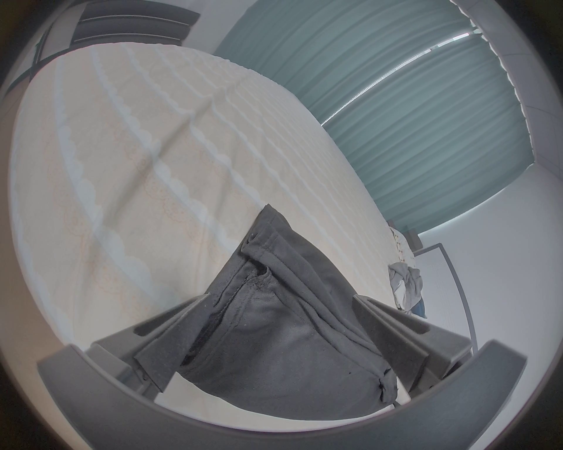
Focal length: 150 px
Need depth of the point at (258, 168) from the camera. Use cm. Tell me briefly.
Relative to the camera, the point at (258, 168) sits at a depth of 22.9 centimeters.
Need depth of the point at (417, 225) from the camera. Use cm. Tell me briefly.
Relative to the camera, the point at (417, 225) sits at a depth of 151.6 centimeters.
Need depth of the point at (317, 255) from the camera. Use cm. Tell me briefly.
Relative to the camera, the point at (317, 255) sits at a depth of 20.6 centimeters.
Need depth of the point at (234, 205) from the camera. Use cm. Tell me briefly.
Relative to the camera, the point at (234, 205) sits at a depth of 16.9 centimeters.
